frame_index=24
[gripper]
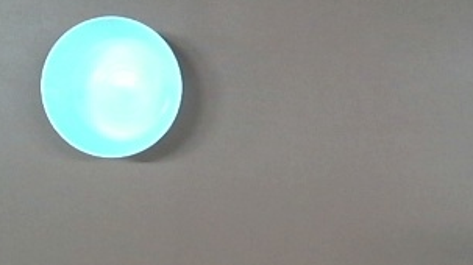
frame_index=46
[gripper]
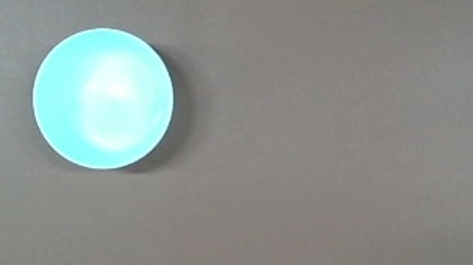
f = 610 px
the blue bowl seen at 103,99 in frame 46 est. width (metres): 0.120
